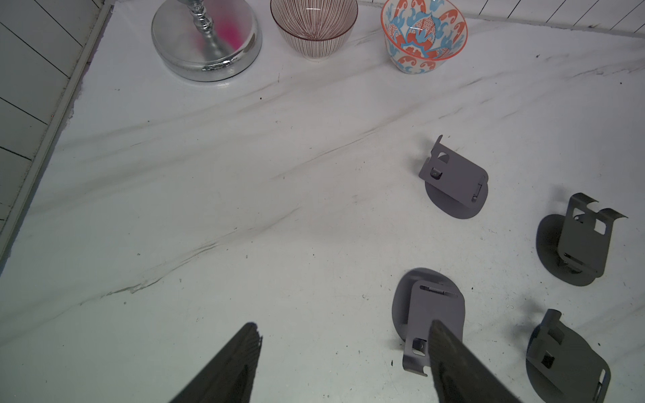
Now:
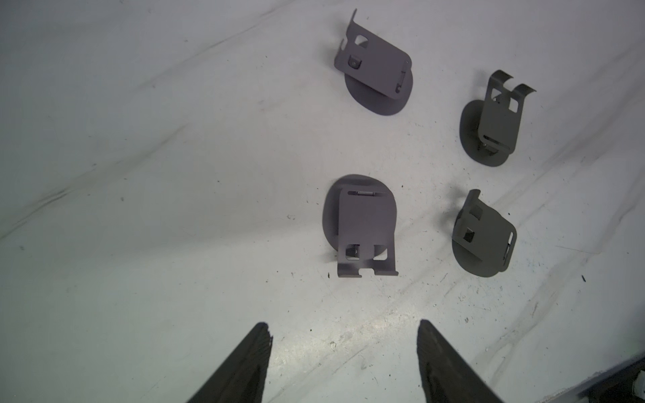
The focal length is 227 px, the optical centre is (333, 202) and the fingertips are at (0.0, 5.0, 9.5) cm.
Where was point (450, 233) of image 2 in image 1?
[524, 350]
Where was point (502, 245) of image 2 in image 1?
[591, 383]
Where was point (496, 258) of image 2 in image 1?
[583, 397]
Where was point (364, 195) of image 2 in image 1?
[435, 292]
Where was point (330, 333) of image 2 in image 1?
out of view
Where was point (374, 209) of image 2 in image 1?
[443, 308]
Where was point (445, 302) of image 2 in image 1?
out of view
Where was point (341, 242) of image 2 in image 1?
[408, 334]
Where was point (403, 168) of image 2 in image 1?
[474, 271]
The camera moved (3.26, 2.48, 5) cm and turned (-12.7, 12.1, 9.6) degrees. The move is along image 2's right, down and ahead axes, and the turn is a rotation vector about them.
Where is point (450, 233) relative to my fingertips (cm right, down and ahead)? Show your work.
Same point in image 1: (524, 350)
Lens distortion: small, but non-square pixels can throw off triangulation
Depth ≈ 27.0 cm
Right of the camera ≈ 13.9 cm
Down from the camera ≈ 3.4 cm
Offset = (right, down, depth) − fingertips = (13.9, 3.4, 27.0) − (0.0, 5.0, 9.5) = (13.9, -1.6, 17.5) cm
Is that point where the fingertips would close? no
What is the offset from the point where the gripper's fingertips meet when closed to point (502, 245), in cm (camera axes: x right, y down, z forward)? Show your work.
Same point in image 1: (591, 383)
Lens distortion: small, but non-square pixels can throw off triangulation
Depth ≈ 26.3 cm
Right of the camera ≈ 19.5 cm
Down from the camera ≈ 4.7 cm
Offset = (right, down, depth) − fingertips = (19.5, 4.7, 26.3) − (0.0, 5.0, 9.5) = (19.5, -0.3, 16.8) cm
Is that point where the fingertips would close? no
